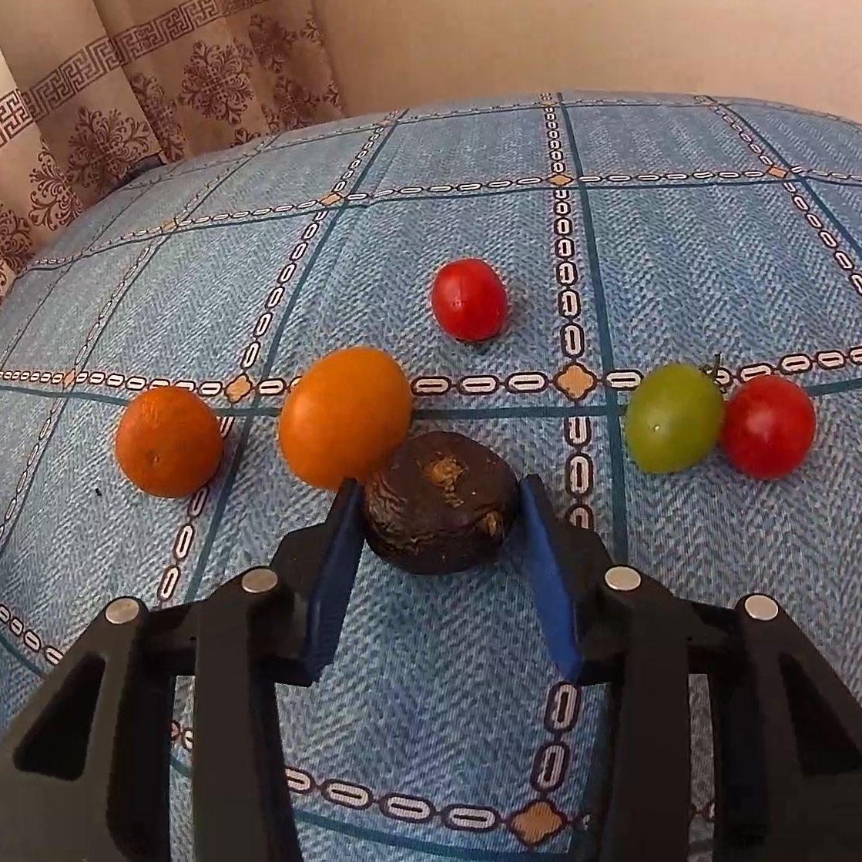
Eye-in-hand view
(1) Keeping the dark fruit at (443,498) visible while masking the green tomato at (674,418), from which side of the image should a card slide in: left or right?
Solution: right
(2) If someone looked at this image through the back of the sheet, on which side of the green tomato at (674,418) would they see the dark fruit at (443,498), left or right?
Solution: right
